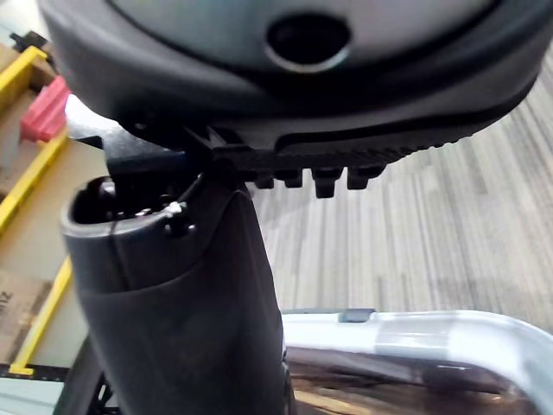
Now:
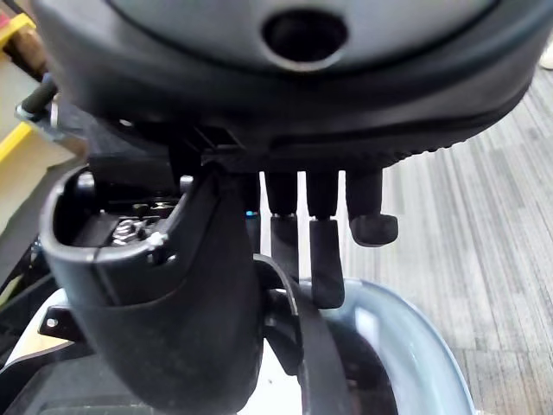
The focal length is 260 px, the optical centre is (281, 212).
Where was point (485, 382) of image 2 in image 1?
out of view
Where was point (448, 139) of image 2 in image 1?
on the gripper
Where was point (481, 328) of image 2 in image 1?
out of view
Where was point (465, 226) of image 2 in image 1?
out of view
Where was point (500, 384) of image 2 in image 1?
out of view
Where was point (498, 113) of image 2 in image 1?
on the gripper
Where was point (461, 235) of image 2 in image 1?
out of view
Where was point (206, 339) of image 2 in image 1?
on the gripper
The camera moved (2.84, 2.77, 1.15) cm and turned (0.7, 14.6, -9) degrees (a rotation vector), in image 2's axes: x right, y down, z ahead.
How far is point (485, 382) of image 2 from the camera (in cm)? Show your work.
Match in image 1: out of view, so can't triangulate
Estimated depth ≈ 46.3 cm
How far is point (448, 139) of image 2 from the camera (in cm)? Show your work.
Match in image 1: it moves with the camera, so can't triangulate
Estimated depth ≈ 6.1 cm
